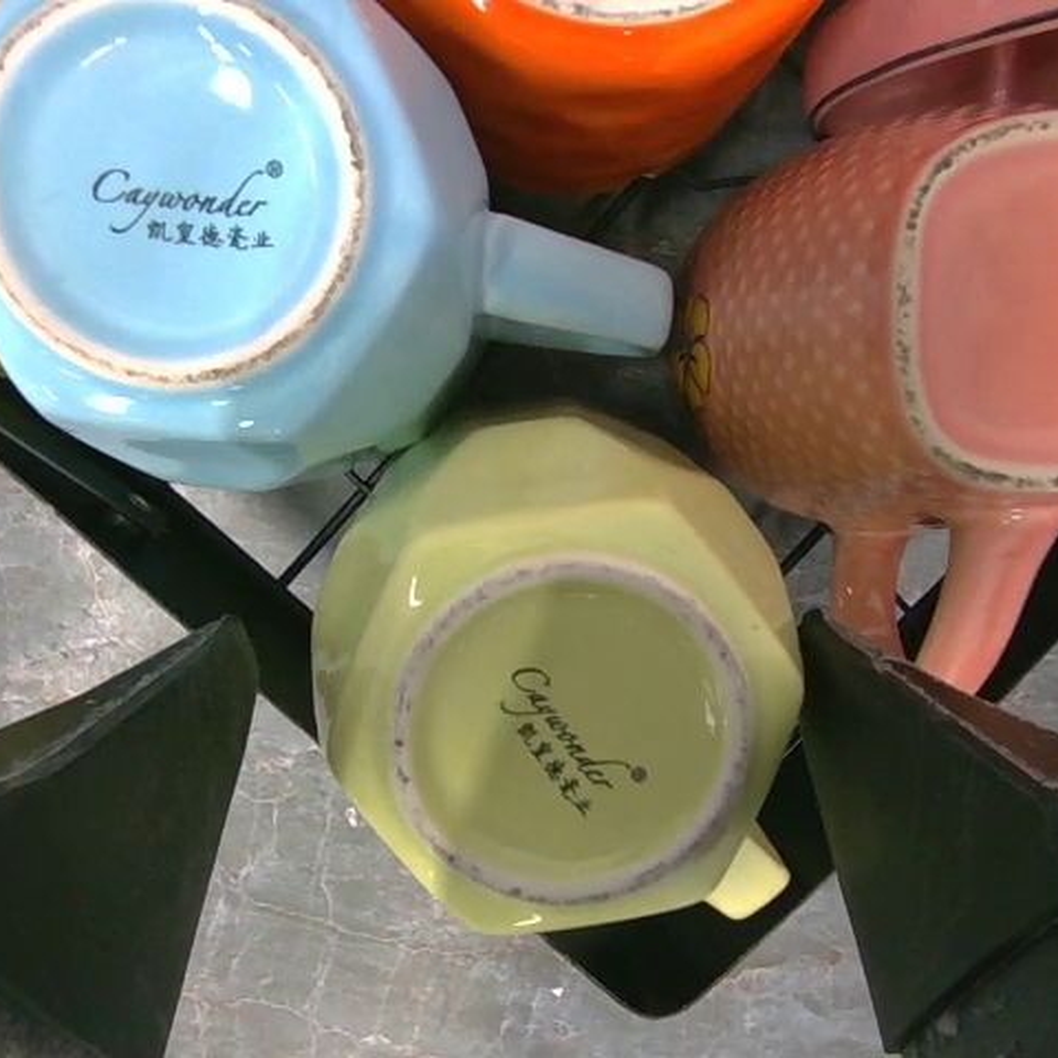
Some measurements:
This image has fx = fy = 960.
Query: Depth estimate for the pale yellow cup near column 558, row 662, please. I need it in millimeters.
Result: Roughly 122 mm.
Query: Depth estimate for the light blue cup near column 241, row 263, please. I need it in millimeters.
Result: Roughly 114 mm.
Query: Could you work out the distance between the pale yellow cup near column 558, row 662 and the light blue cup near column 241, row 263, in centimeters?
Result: Roughly 6.3 cm.
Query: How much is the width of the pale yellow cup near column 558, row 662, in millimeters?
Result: Roughly 65 mm.
